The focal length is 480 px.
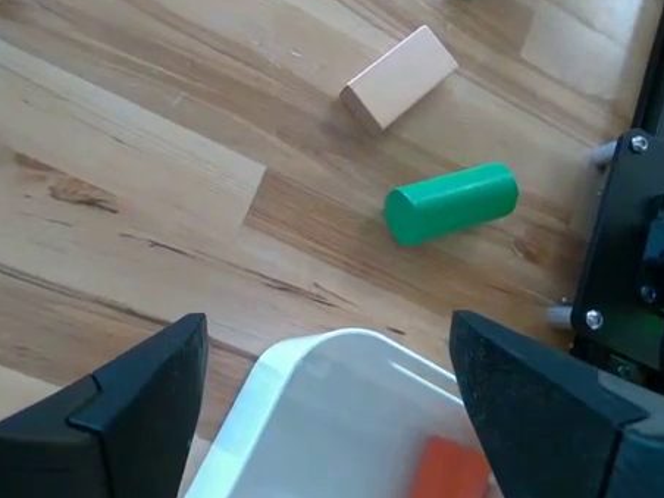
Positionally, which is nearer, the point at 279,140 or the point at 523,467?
the point at 523,467

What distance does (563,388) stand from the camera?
7.3 cm

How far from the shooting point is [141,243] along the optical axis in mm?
221

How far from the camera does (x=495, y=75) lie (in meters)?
0.297

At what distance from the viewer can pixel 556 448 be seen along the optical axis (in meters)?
0.075

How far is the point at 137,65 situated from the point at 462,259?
200mm

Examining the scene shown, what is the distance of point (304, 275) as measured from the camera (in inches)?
9.68

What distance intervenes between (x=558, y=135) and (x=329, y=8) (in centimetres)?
16.1

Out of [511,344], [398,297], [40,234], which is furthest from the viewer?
[398,297]

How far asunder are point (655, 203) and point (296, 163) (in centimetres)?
20.9

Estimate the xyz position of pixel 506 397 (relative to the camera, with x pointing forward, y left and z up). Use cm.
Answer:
(8.7, -3.0, -2.6)

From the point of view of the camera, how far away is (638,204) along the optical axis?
11.30 inches

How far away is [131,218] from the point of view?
0.220 meters

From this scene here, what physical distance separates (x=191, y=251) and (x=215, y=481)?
0.337ft

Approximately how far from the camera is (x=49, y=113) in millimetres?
212

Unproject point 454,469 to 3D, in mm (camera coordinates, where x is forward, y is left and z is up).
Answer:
(234, -58, -106)

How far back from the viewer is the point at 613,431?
2.50 inches

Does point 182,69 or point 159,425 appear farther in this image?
point 182,69

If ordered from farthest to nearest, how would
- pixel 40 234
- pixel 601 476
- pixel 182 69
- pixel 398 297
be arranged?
1. pixel 398 297
2. pixel 182 69
3. pixel 40 234
4. pixel 601 476

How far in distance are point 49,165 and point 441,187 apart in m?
0.189

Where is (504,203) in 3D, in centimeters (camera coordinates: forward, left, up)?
(26.0, -9.0, 2.4)

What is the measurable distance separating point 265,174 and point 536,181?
0.167m

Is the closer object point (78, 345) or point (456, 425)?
point (78, 345)
